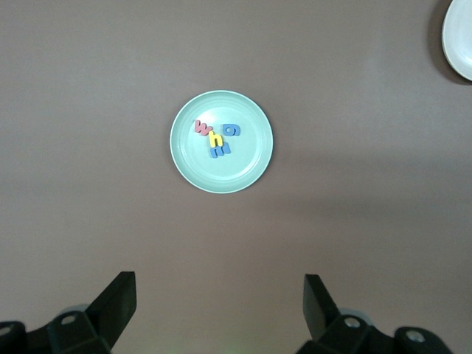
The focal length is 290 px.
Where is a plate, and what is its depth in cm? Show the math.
Location: (222, 140)
Opposite edges: (169, 141), (272, 141)
Span in the image = 272 − 169 = 103 px
Physical span ≈ 19.9 cm
Distance from the camera = focal length × physical span ÷ span in the image = 290 × 19.9 ÷ 103 = 56.0 cm
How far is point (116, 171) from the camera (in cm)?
58.8
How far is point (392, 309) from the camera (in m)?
0.660
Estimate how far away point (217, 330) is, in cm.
66.5
